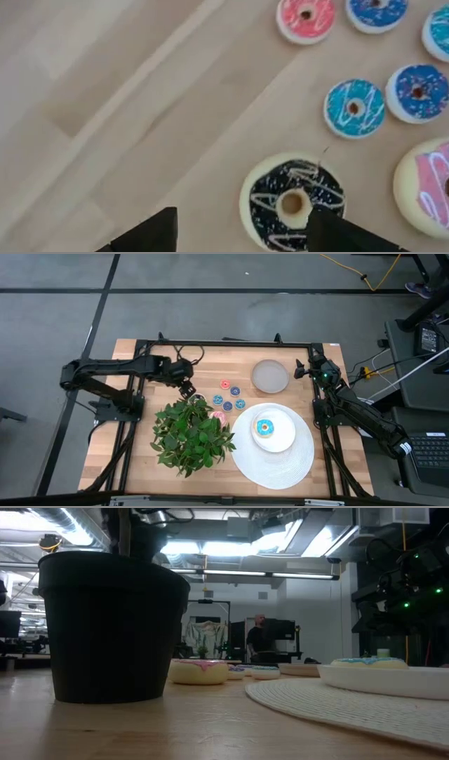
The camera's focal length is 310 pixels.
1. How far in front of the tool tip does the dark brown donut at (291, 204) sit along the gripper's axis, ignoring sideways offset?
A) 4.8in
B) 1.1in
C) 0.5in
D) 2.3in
A
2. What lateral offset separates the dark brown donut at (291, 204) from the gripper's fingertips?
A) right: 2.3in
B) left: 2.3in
A
